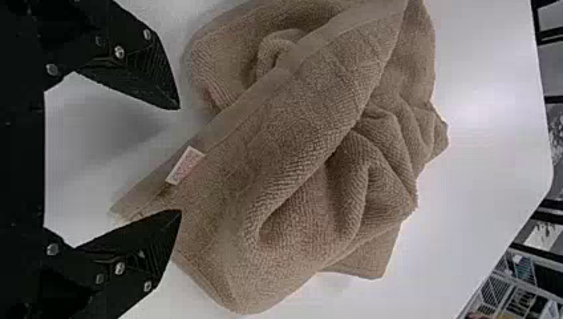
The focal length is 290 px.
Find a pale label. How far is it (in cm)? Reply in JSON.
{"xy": [185, 165], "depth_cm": 19.4}
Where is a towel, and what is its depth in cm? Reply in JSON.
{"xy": [299, 153], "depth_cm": 16.4}
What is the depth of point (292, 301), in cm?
26.2
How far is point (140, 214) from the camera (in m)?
0.193
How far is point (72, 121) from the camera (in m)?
0.168
